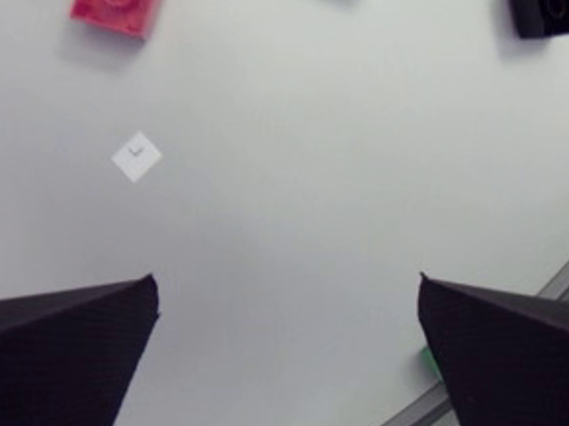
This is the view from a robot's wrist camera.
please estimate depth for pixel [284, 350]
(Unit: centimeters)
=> About 23.0 centimeters
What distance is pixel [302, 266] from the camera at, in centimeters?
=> About 21.6 centimeters
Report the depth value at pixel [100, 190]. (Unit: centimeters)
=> About 18.9 centimeters
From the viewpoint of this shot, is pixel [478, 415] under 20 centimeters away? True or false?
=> True
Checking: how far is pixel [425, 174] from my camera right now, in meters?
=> About 0.210 meters
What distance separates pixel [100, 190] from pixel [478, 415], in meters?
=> About 0.174 meters
